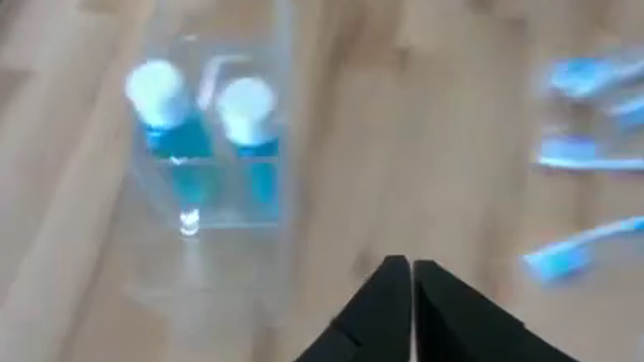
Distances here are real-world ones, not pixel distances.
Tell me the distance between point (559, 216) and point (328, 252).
Somewhere around 15 cm.
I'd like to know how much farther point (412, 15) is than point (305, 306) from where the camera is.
Point (412, 15) is farther by 8 cm.
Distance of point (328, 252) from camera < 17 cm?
no
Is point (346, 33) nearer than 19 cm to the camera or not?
no
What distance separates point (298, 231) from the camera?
It's roughly 33 cm from the lens.
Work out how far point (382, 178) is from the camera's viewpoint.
Roughly 34 cm.
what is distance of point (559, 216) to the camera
I'd estimate 33 cm.
